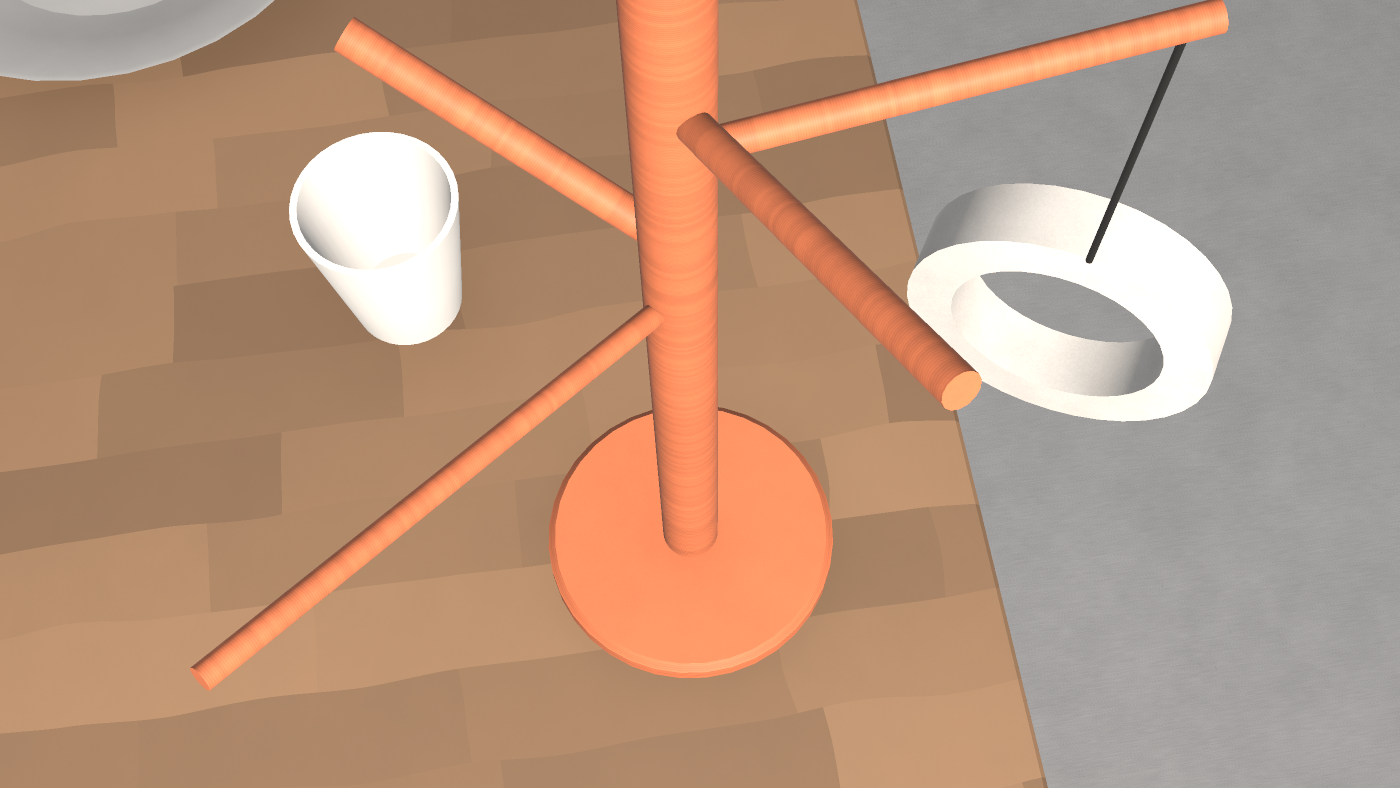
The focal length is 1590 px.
The distance between the camera and the spot at pixel (x=634, y=97) comes out to 36.6 centimeters.
From the lens, the cup @ (x=384, y=226) is about 70.1 centimeters away.
From the viewpoint of this photo, the spot at pixel (x=701, y=315) is 46.0 centimeters away.
The range from the camera to the spot at pixel (x=233, y=666) is 38.0 centimeters.
From where the picture was taken, the spot at pixel (x=423, y=781) is about 62.2 centimeters away.
The spot at pixel (x=777, y=485) has a depth from the camera of 65.9 centimeters.
The depth of the spot at pixel (x=731, y=665) is 62.9 centimeters.
